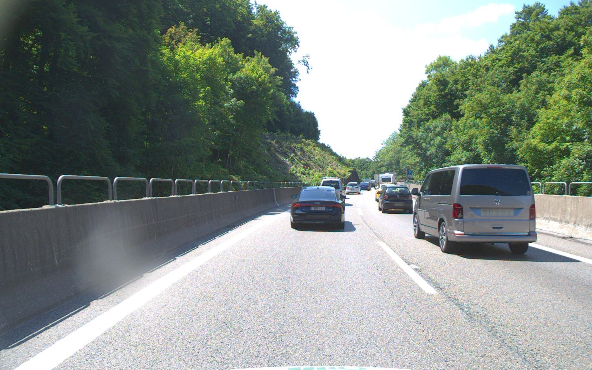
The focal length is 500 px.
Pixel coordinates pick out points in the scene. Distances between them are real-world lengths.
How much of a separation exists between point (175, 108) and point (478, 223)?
40505mm

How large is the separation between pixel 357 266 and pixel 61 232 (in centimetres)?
500

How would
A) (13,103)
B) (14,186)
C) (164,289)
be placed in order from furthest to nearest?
(13,103), (14,186), (164,289)

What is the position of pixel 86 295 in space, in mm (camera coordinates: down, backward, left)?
(1412, -6486, 2798)

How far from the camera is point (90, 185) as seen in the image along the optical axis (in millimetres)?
28304

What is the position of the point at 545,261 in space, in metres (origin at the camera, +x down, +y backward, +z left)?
(1.50, -9.91, -4.88)

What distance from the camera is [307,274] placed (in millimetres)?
8335

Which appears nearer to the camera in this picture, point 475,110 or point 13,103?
point 13,103

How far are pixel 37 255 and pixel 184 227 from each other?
6599 millimetres

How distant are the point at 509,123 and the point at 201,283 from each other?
3799 centimetres

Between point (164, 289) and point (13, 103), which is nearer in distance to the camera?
point (164, 289)

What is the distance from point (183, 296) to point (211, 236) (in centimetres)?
762

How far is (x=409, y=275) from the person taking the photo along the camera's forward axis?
8.21 m

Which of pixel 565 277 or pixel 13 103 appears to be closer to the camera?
pixel 565 277

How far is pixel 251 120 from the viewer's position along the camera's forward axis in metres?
76.9

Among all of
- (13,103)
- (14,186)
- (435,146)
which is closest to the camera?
(14,186)

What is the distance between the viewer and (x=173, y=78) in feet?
162

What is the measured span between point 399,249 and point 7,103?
79.8ft

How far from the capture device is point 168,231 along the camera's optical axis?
36.4 ft

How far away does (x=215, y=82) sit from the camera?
57.0 m

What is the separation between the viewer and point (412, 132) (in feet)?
262

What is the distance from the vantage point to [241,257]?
1018 cm

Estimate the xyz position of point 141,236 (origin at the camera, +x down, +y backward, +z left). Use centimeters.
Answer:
(97, -937, 300)
